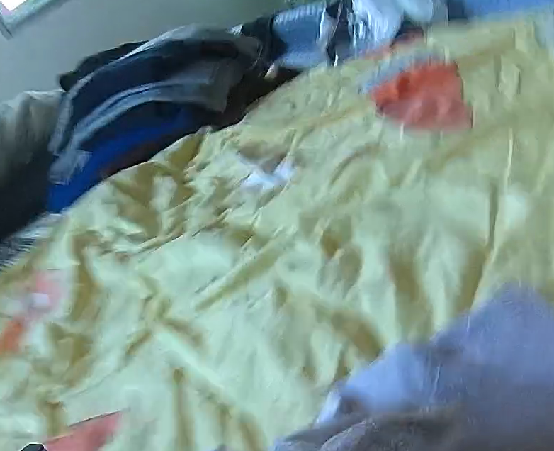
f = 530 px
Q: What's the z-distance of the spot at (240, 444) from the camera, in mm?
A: 224
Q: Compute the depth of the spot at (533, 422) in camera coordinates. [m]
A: 0.166
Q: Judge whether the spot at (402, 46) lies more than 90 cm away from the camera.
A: No.
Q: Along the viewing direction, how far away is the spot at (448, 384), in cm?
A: 19.1
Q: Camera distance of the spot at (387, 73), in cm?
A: 50.6
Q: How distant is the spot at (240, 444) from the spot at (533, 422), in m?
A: 0.130
